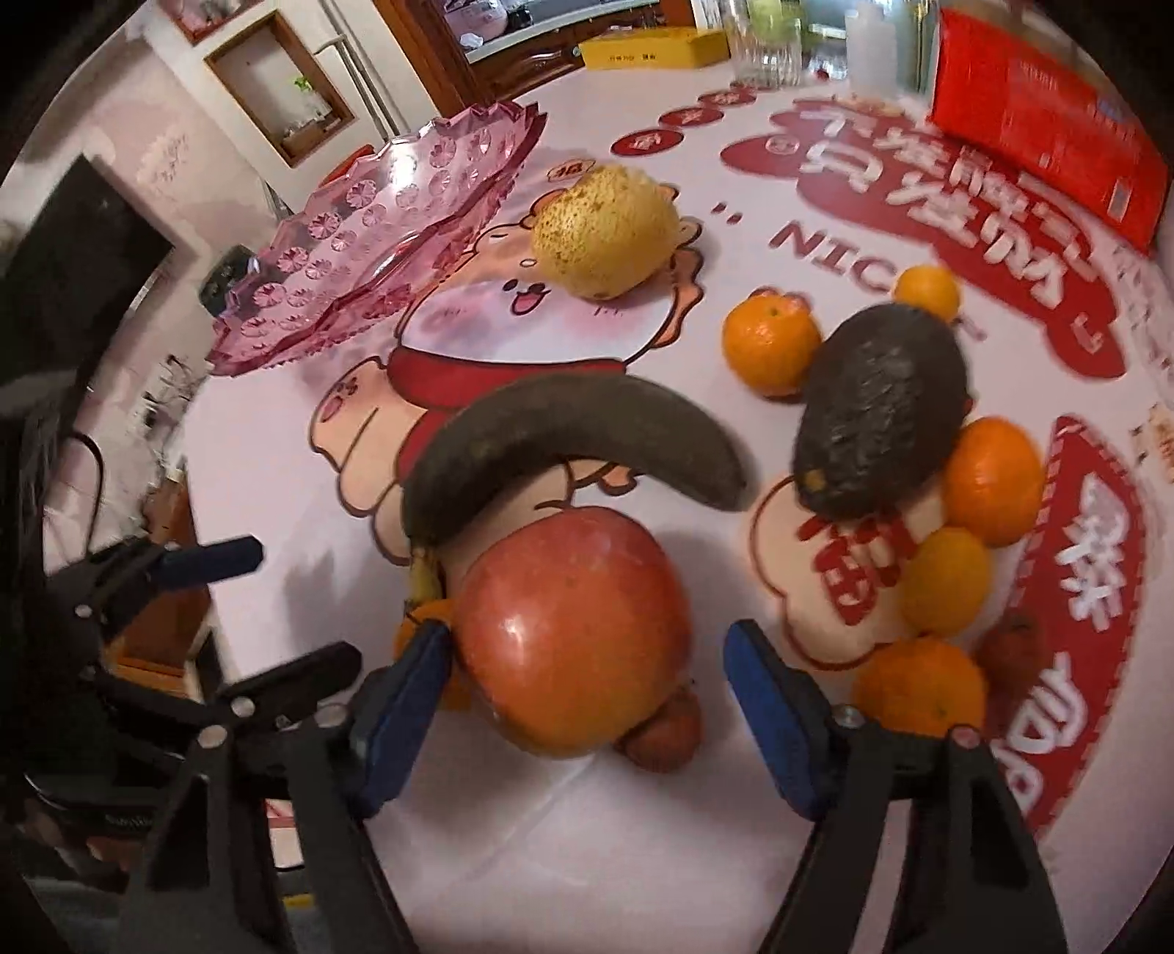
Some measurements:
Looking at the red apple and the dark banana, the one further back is the dark banana.
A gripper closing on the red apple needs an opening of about 2 in.
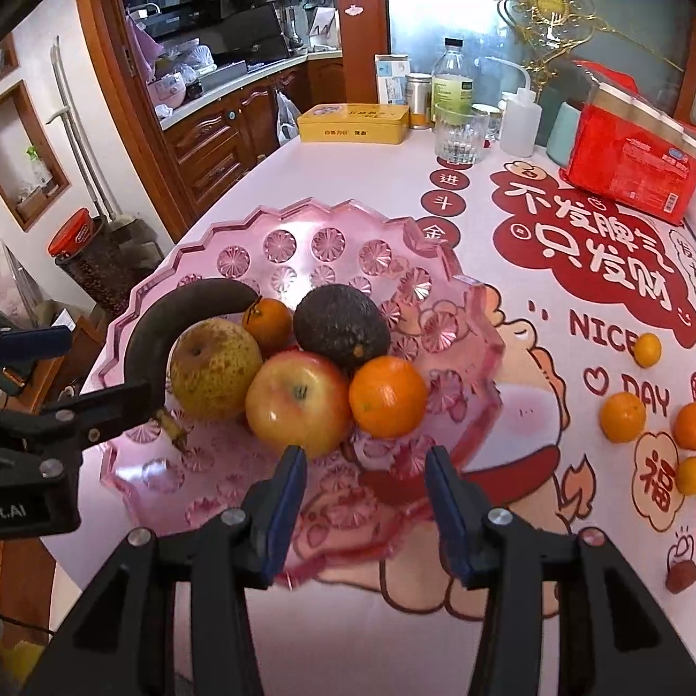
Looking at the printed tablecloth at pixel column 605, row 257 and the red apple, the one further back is the printed tablecloth.
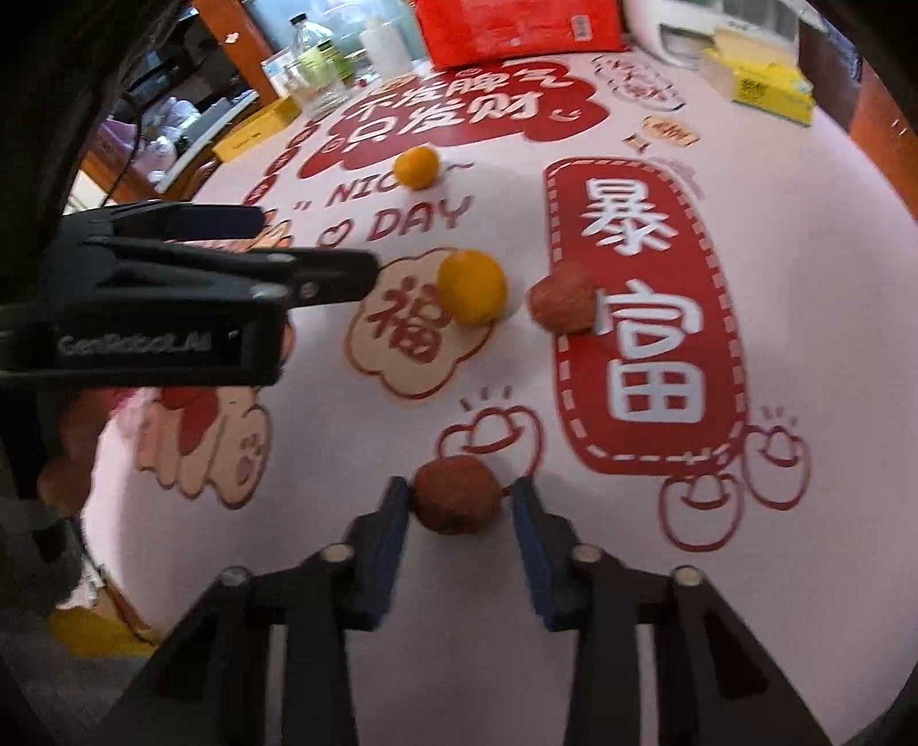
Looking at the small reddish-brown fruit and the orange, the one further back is the orange.
